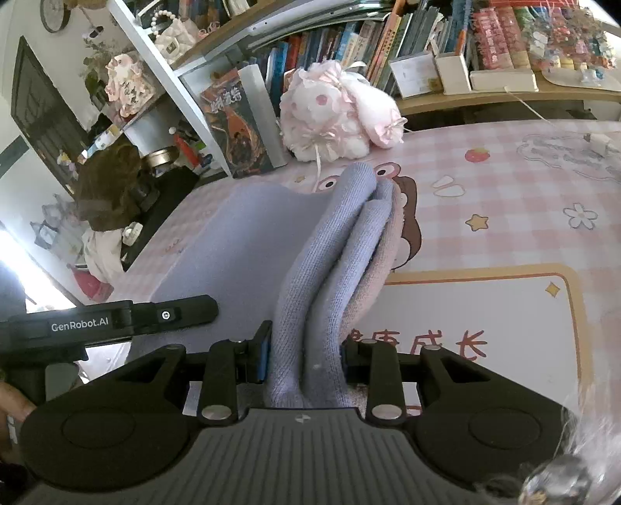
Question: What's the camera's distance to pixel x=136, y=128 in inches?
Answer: 33.3

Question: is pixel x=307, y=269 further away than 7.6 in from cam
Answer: no

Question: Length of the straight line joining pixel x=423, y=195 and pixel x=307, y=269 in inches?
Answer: 10.8

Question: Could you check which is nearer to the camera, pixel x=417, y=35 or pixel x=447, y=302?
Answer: pixel x=447, y=302

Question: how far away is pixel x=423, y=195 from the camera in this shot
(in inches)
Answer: 13.0

